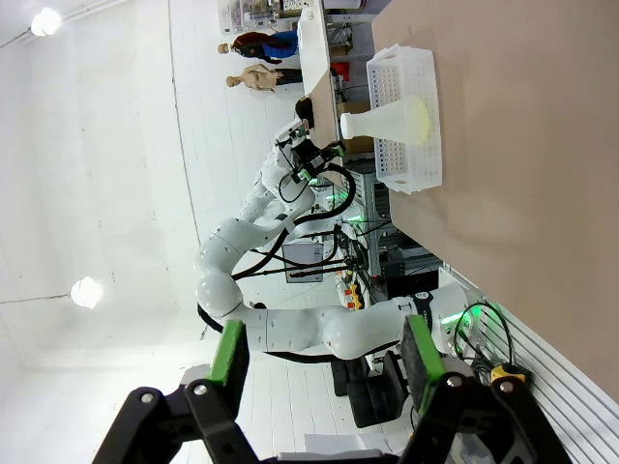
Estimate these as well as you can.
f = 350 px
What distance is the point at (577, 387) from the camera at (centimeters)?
44.6
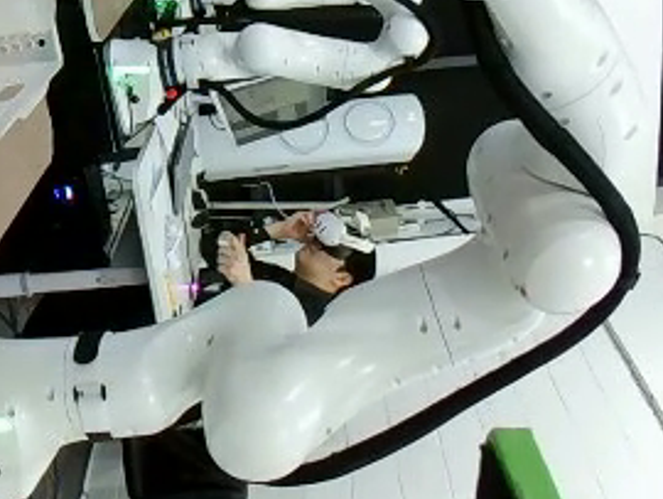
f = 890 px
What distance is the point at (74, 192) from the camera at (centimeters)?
264.0
